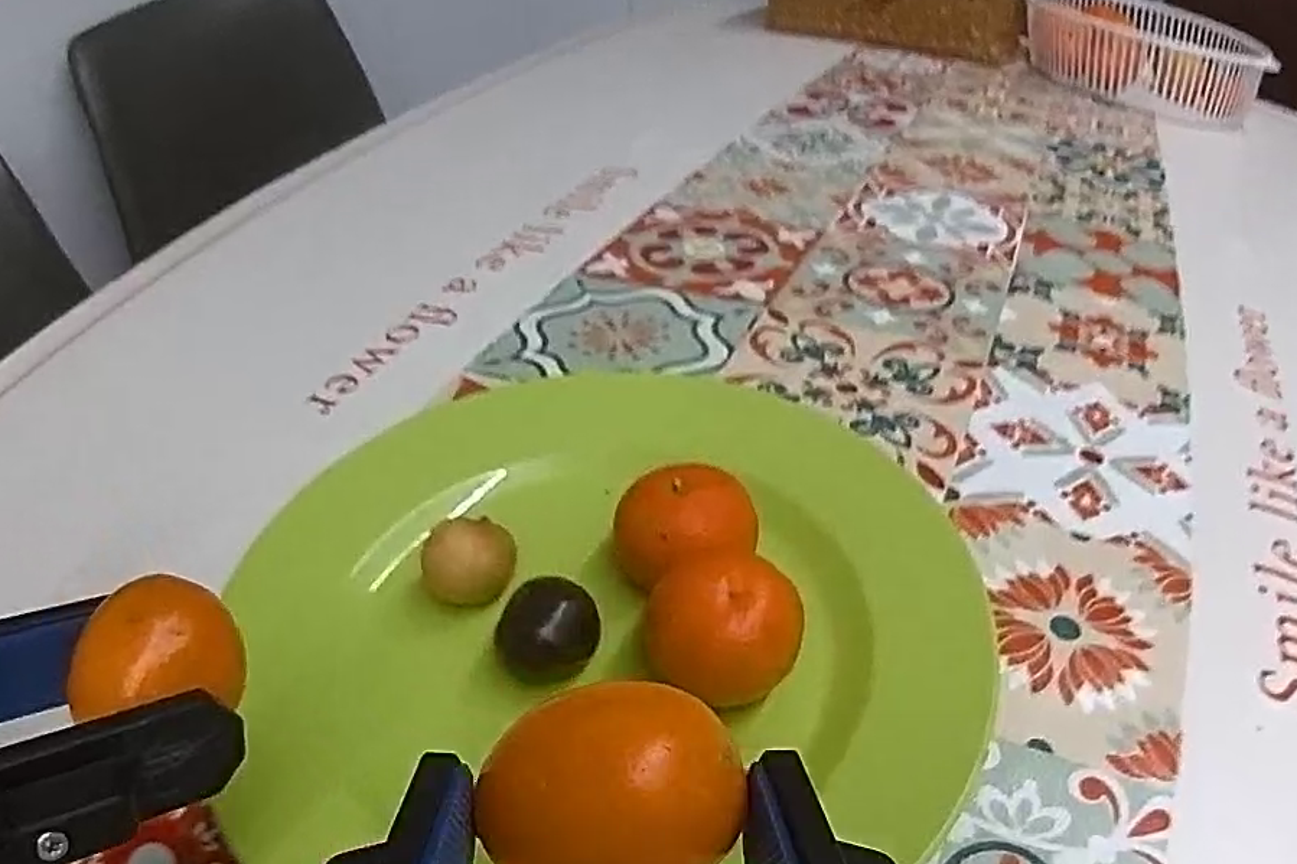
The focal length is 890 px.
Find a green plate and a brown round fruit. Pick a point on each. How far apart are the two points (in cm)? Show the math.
Green plate: pixel (367, 678), depth ≈ 24.6 cm
Brown round fruit: pixel (471, 554), depth ≈ 25.1 cm
Difference in the image plane ≈ 4.6 cm
Depth difference = 25.1 - 24.6 = 0.5 cm
Distance = √(difference in the image plane² + depth difference²) = √(4.6² + 0.5²) = 4.6 cm
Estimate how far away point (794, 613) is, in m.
0.218
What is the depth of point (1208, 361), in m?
0.341
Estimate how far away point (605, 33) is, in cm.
84.8
